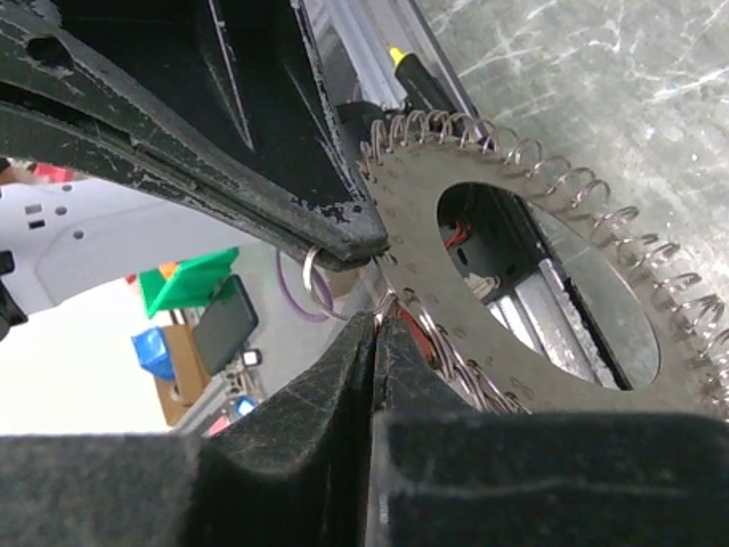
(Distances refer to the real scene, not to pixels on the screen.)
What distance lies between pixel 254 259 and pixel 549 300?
44.6 cm

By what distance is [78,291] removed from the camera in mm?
383

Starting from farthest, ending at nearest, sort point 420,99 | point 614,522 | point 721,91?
point 420,99, point 721,91, point 614,522

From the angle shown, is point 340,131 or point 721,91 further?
point 721,91

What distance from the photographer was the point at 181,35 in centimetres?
16.0

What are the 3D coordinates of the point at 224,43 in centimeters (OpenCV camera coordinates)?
(-3.4, -5.6, 15.3)

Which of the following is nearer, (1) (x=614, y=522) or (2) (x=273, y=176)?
(1) (x=614, y=522)

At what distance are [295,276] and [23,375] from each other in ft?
7.13

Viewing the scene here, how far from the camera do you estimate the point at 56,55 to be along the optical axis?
0.438ft

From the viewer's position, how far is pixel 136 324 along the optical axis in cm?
275.8

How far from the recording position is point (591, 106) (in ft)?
1.40

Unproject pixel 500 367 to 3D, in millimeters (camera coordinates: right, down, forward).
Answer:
(36, 25, 164)

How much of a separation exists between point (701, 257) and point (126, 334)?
2.66 meters

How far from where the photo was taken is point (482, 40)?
498 millimetres

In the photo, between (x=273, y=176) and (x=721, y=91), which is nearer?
(x=273, y=176)

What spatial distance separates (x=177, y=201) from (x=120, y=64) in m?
0.03

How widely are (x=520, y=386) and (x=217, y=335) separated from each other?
2.494ft

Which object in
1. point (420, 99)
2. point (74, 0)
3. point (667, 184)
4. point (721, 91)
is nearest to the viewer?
point (74, 0)

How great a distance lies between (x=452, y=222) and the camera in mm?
511

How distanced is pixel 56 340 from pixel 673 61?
265.4 cm

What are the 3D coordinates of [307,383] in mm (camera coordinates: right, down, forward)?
(-9, 17, 101)

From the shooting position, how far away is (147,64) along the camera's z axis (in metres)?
0.15

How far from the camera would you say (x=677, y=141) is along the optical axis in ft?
1.25
